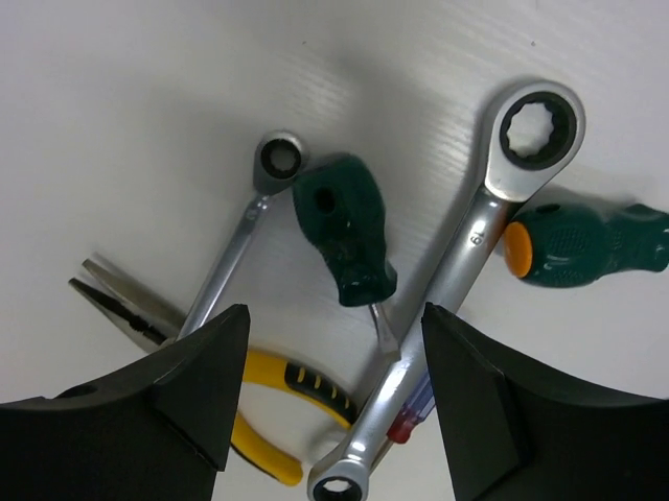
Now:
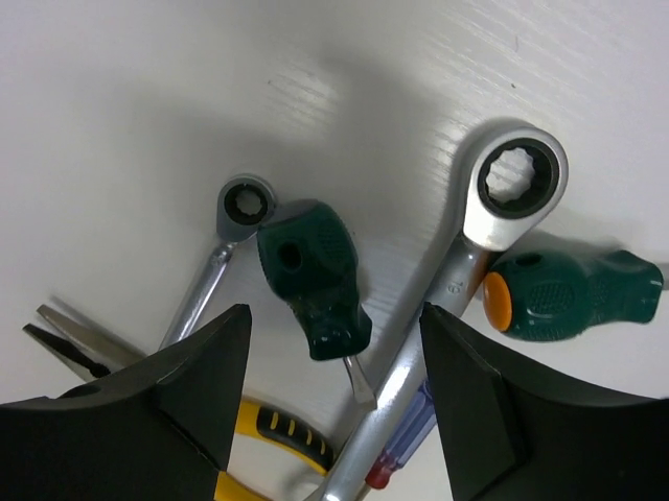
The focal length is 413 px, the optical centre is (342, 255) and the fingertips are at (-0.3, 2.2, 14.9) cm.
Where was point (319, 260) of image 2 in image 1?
[350, 206]
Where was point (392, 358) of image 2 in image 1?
[416, 310]
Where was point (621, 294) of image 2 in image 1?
[636, 242]
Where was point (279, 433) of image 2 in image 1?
[306, 386]
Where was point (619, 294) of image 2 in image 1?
[634, 242]
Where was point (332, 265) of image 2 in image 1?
[363, 212]
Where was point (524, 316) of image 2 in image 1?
[543, 261]
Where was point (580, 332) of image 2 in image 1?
[597, 278]
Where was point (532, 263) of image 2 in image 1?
[552, 211]
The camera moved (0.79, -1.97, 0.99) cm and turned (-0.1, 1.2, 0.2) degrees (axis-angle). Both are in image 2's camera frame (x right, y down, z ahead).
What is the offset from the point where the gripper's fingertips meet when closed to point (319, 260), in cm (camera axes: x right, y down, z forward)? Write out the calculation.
Match in image 1: (350, 206)
Lens distortion: small
Without the rotation = (350, 206) rotated by (0.1, -1.2, -0.2) degrees = (341, 205)
Parallax in y = 205 - 260 = -55 px
Pixels from centre = 205 - 255 = -50 px
Depth = (focal length · move down - pixels from centre · move ahead) / parallax = (413 · (-1.97) - (-50) · 0.99) / (-55) = (-813.61 - (-49.5)) / (-55) = -764.11 / (-55) = 13.9 cm
Right of the camera = (x - centre x) · depth / focal length = (319 - 342) · 13.9 / 413 = -0.8 cm
Down from the camera = (y - centre y) · depth / focal length = (260 - 255) · 13.9 / 413 = 0.2 cm
Offset = (right, down, depth) - fingertips = (-0.8, 0.2, 13.9) - (-0.3, 2.2, 14.9) = (-0.5, -2.0, -1.0) cm
Between the fingers? no
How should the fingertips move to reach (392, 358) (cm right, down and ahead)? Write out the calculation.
Match in image 1: (416, 310)
Lens distortion: small
Without the rotation = (416, 310) rotated by (0.1, -1.2, -0.2) degrees = (407, 309)
Parallax in y = 309 - 358 = -49 px
Pixels from centre = 309 - 255 = 54 px
Depth = (focal length · move down - pixels from centre · move ahead) / parallax = (413 · (-1.97) - 54 · 0.99) / (-49) = (-813.61 - 53.46) / (-49) = -867.07 / (-49) = 17.7 cm
Right of the camera = (x - centre x) · depth / focal length = (392 - 342) · 17.7 / 413 = 2.1 cm
Down from the camera = (y - centre y) · depth / focal length = (358 - 255) · 17.7 / 413 = 4.4 cm
Offset = (right, down, depth) - fingertips = (2.1, 4.4, 17.7) - (-0.3, 2.2, 14.9) = (2.4, 2.2, 2.8) cm
Between the fingers? no
